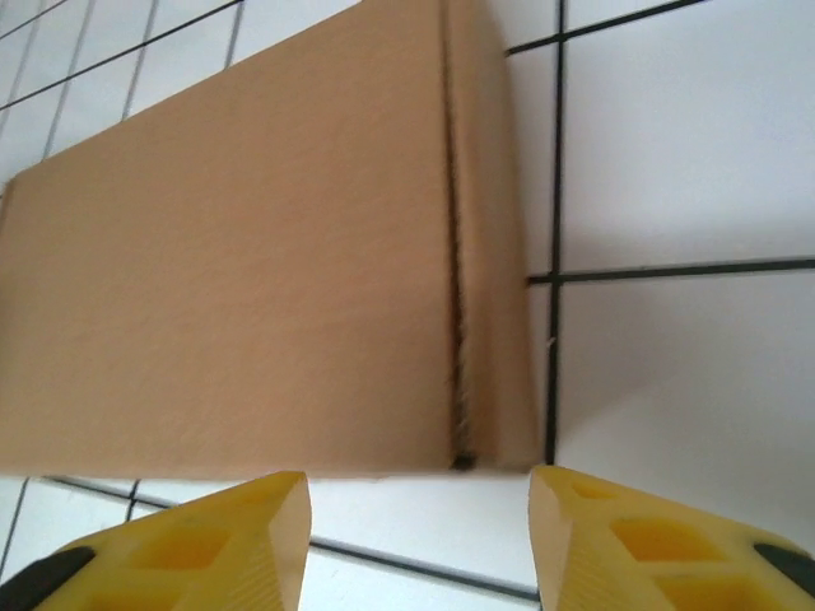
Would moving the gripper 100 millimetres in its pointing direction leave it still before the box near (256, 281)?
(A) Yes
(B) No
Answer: B
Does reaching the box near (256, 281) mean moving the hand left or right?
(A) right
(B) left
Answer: B
